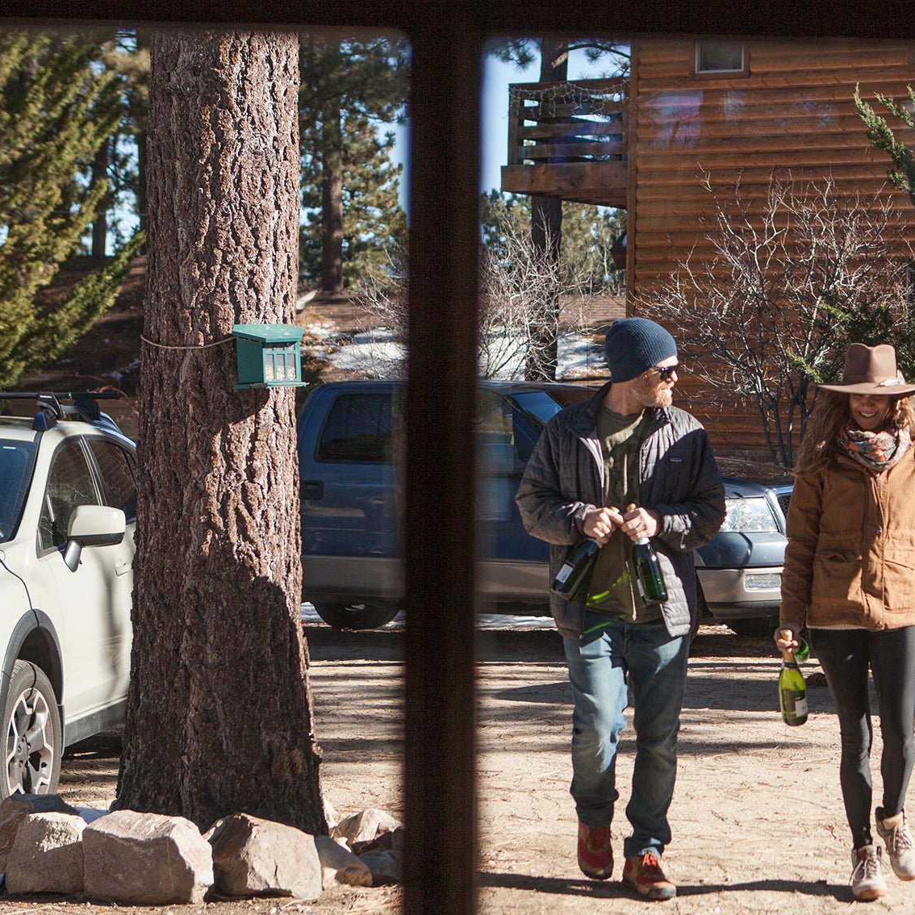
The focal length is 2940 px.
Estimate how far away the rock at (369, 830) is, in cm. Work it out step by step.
Endpoints: (334, 839), (391, 815)
Physical size ≈ 21.3 cm
Apparent size = √((391 - 334)² + (839 - 815)²) = 62 px
Distance = focal length · physical size / apparent size = 2940 · 21.3 / 62 = 1010.0 cm
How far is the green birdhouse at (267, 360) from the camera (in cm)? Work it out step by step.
Endpoints: (231, 334), (302, 333)
Physical size ≈ 22.1 cm
Apparent size = √((302 - 231)² + (334 - 333)²) = 71 px
Distance = focal length · physical size / apparent size = 2940 · 22.1 / 71 = 915.1 cm
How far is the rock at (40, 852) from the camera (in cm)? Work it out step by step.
Endpoints: (45, 812), (45, 892)
Physical size ≈ 23.7 cm
Apparent size = 892 - 812 = 80 px
Distance = focal length · physical size / apparent size = 2940 · 23.7 / 80 = 871.0 cm
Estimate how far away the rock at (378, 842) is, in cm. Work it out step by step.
Endpoints: (352, 850), (404, 830)
Physical size ≈ 19.0 cm
Apparent size = √((404 - 352)² + (850 - 830)²) = 56 px
Distance = focal length · physical size / apparent size = 2940 · 19.0 / 56 = 997.5 cm
